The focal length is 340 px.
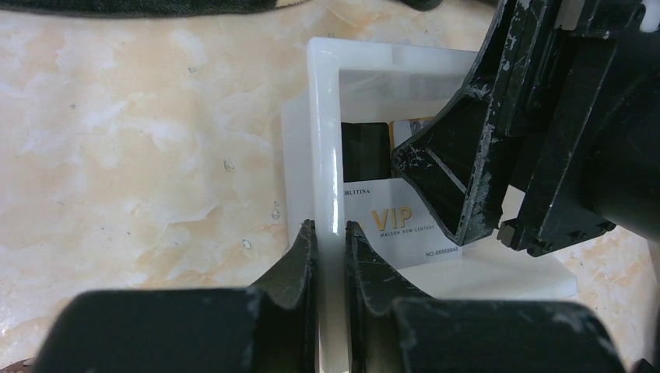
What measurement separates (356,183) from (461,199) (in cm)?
6.4

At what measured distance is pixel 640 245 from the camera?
0.317m

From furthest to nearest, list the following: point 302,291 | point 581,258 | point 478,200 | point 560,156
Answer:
point 581,258, point 478,200, point 560,156, point 302,291

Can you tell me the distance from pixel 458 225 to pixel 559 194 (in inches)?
1.83

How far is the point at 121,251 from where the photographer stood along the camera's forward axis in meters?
0.167

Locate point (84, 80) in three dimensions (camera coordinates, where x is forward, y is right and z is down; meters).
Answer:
(0.178, -0.134, -0.057)

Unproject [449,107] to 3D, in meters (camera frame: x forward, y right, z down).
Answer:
(0.148, 0.050, -0.035)

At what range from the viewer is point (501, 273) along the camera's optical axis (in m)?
0.199

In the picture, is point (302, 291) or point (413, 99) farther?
point (413, 99)

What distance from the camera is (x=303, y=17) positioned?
23.6 cm

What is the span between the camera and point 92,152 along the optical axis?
172 millimetres

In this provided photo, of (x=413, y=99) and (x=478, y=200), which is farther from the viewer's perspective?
(x=413, y=99)

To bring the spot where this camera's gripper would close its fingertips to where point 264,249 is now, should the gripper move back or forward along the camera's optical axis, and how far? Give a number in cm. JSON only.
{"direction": "forward", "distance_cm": 4.4}

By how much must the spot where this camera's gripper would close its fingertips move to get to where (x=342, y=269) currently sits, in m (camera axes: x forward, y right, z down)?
(-0.022, 0.002, 0.012)

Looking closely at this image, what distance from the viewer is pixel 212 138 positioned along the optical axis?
195 millimetres

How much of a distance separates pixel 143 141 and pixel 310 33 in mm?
131

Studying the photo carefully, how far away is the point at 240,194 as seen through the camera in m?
0.195

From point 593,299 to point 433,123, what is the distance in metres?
0.241

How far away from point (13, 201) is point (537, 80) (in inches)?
8.88

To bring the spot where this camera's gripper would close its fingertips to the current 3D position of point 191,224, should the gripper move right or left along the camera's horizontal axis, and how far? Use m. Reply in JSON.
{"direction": "left", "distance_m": 0.078}

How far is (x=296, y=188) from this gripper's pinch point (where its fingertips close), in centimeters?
4.7

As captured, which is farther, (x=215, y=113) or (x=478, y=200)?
(x=215, y=113)

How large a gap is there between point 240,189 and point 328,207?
3.43 inches

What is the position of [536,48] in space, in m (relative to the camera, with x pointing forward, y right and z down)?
(0.102, 0.062, -0.042)

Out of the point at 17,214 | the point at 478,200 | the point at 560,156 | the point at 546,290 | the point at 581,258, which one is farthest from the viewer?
the point at 581,258

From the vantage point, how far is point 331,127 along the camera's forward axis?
0.127 metres

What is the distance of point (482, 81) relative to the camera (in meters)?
0.129
